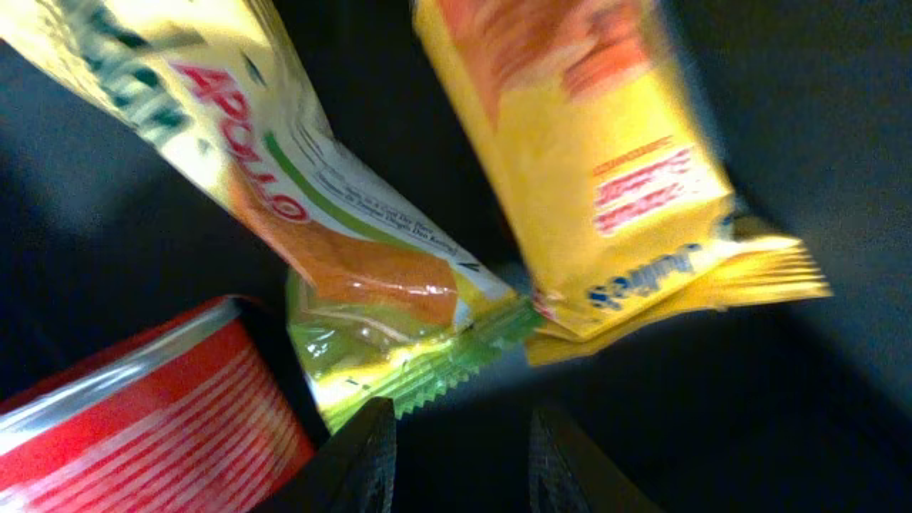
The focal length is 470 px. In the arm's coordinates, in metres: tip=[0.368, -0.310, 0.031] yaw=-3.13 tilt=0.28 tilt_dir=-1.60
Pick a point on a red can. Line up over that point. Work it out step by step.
Red can: pixel (160, 429)
Where the gripper would land: (455, 357)
Gap right in the picture ≈ -0.050 m
Gap up in the picture ≈ 0.007 m, ignoring height (the point only appears below the landing spot because of the viewpoint)
Picture right, in the arm's axes = (cos(yaw), sin(yaw)) = (cos(-3.13), sin(-3.13)) = (-1.000, -0.012)
Picture up, in the arm's axes = (-sin(yaw), cos(yaw)) = (0.012, -1.000)
Move = gap right × picture right + gap up × picture up = -0.050 × (-1.000, -0.012) + 0.007 × (0.012, -1.000) = (0.050, -0.006) m
Target = tip + move = (0.368, -0.310) + (0.050, -0.006) = (0.418, -0.316) m
Distance to move = √(0.050² + (-0.006)²) = 0.050 m
Lined up to begin with (within 0.02 m)? 0.050 ≥ 0.02, so no
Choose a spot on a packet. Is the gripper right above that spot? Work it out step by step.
Packet: pixel (188, 66)
Where the gripper would land: (455, 357)
Gap right in the picture ≈ -0.046 m
Gap up in the picture ≈ 0.068 m
Picture right, in the arm's axes = (cos(yaw), sin(yaw)) = (cos(-3.13), sin(-3.13)) = (-1.000, -0.012)
Picture up, in the arm's axes = (-sin(yaw), cos(yaw)) = (0.012, -1.000)
Move = gap right × picture right + gap up × picture up = -0.046 × (-1.000, -0.012) + 0.068 × (0.012, -1.000) = (0.047, -0.067) m
Target = tip + move = (0.368, -0.310) + (0.047, -0.067) = (0.415, -0.377) m
Distance to move = √(0.047² + (-0.067)²) = 0.082 m
Lined up (within 0.02 m)? 0.082 ≥ 0.02, so no
